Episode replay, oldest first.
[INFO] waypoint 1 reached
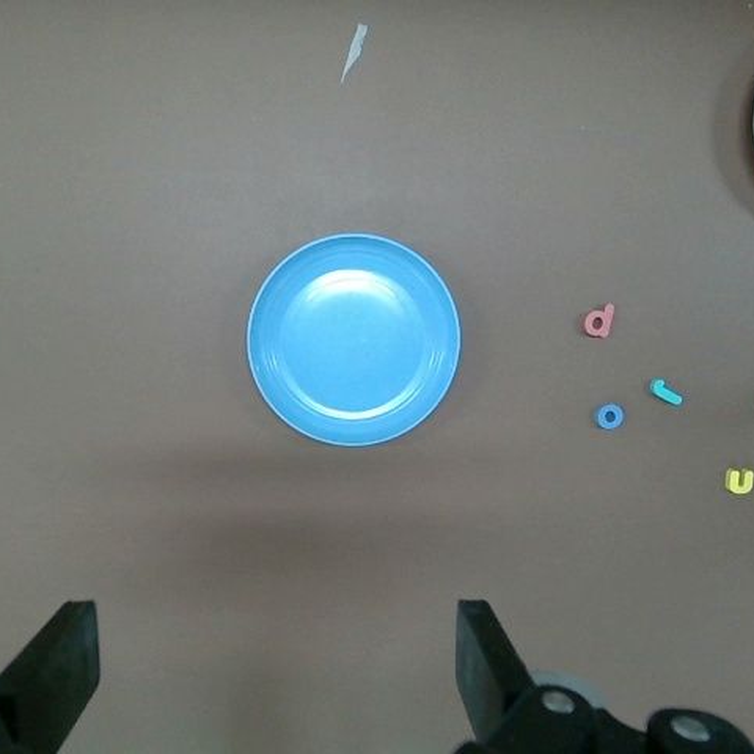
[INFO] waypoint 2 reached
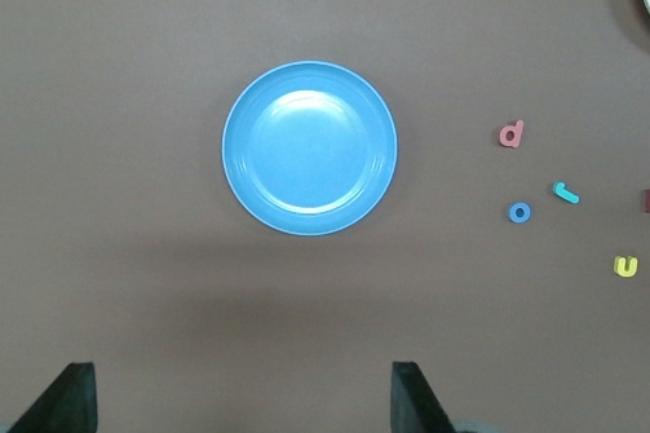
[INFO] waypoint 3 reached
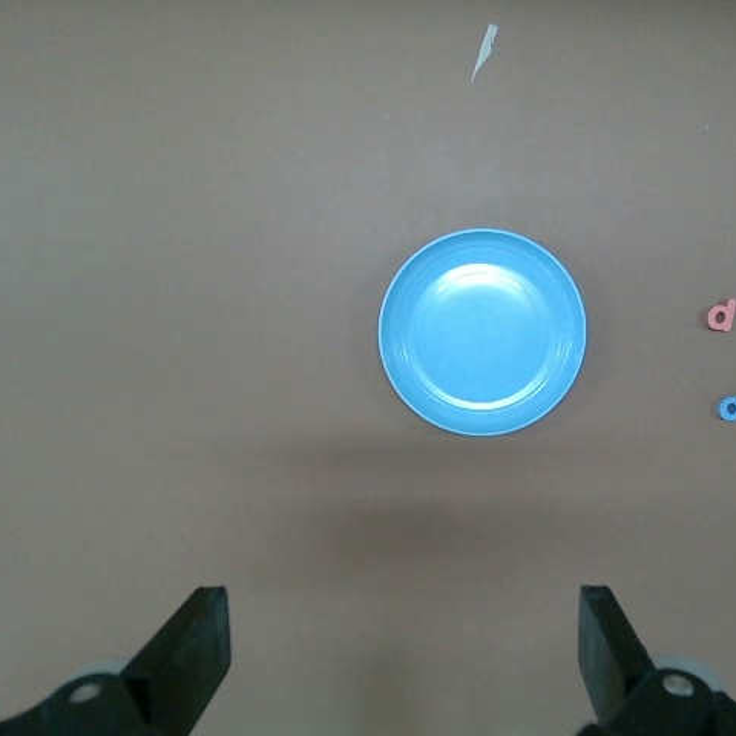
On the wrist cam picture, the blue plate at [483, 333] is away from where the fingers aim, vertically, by 6.5 cm up.
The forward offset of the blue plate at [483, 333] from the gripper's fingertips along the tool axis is 42.7 cm.
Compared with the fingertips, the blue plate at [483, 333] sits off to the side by 4.9 cm to the right.
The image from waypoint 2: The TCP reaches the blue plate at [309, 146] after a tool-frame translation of 4.8 cm to the right, 6.8 cm up and 42.7 cm forward.
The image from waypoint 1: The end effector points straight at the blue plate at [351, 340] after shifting 4.2 cm to the right and 6.7 cm up.
